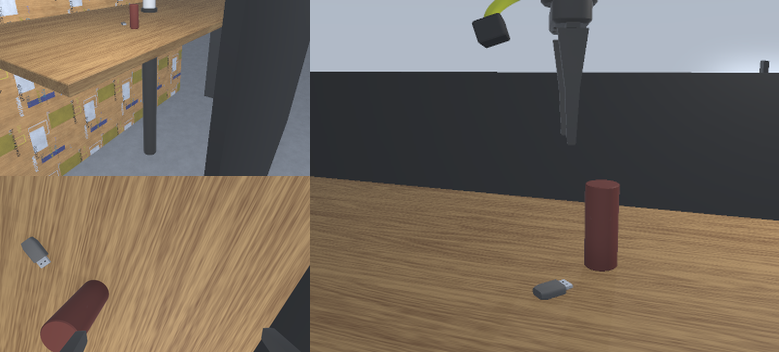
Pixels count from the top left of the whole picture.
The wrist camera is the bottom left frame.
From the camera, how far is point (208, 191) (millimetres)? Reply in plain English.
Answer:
It's 207 mm away.
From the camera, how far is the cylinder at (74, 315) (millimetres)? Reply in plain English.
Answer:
It's 174 mm away.
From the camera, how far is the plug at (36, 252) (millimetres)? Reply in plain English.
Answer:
It's 229 mm away.
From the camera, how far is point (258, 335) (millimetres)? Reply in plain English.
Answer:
It's 253 mm away.
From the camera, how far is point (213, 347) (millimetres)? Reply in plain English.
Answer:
It's 262 mm away.
